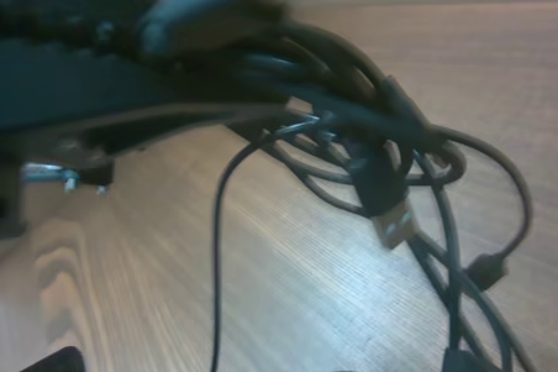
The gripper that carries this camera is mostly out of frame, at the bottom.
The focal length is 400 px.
Q1. Distance of the plug at pixel (485, 271) from the gripper fingertips in cm? Reply in plain English.
A1. Right now, the plug at pixel (485, 271) is 23.6 centimetres from the gripper tips.

